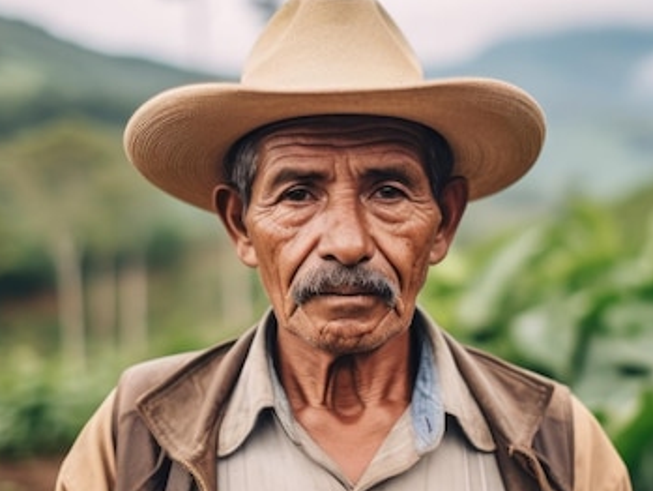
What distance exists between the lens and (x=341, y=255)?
1575 mm

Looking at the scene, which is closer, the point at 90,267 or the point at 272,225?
the point at 272,225

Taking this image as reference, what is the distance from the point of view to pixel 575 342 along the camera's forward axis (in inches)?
160

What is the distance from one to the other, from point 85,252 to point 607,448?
117 ft

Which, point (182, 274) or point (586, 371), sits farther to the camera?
point (182, 274)

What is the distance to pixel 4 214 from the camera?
33113 millimetres

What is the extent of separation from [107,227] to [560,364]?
1327 inches

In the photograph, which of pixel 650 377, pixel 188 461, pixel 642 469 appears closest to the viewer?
pixel 188 461

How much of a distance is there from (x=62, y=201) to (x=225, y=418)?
1397 inches

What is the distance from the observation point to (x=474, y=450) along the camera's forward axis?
1.63m

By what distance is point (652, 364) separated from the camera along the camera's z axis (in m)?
3.72

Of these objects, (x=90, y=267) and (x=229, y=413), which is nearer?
(x=229, y=413)

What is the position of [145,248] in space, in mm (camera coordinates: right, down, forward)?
(-7657, 142, 36877)

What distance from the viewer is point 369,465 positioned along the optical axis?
5.11 feet

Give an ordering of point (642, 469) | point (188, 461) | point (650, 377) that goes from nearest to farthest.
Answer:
point (188, 461)
point (642, 469)
point (650, 377)

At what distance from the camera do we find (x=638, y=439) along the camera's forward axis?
3.00 m

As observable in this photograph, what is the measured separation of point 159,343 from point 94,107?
36524 mm

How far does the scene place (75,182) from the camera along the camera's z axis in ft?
118

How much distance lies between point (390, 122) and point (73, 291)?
33874mm

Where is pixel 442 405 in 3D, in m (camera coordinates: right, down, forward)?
(0.22, 0.31, 1.64)

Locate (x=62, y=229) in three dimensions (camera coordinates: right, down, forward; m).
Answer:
(-10.51, -0.61, 34.96)

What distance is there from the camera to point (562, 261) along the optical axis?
5.52 m

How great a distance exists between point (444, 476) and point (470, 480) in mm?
52
